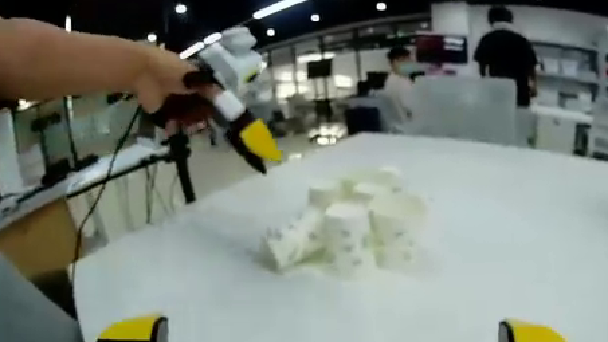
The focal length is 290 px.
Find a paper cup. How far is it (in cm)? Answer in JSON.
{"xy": [346, 220], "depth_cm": 32.2}
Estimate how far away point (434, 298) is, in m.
0.292
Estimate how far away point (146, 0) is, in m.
2.688
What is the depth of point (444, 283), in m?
0.313
